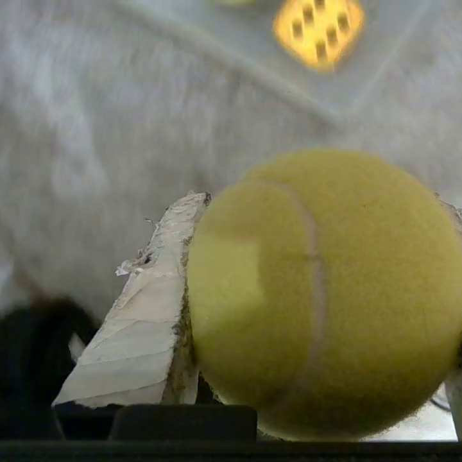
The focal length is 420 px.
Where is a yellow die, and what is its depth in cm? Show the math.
Location: (317, 24)
Edges: (275, 35), (359, 35)
Apparent size = 359 - 275 = 84 px
Real size ≈ 6.0 cm
Depth = focal length · real size / apparent size = 420 · 6.0 / 84 = 30.0 cm
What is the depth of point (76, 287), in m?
0.498
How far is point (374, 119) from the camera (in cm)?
38.2
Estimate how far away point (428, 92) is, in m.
0.370
